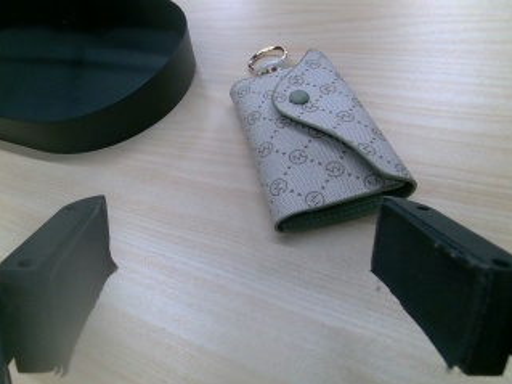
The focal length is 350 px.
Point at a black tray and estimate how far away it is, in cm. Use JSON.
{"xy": [53, 76], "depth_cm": 29.2}
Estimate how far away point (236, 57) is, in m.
0.26
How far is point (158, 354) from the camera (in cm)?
14.8
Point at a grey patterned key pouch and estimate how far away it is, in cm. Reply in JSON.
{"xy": [331, 166], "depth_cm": 16.3}
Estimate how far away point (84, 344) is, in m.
0.16
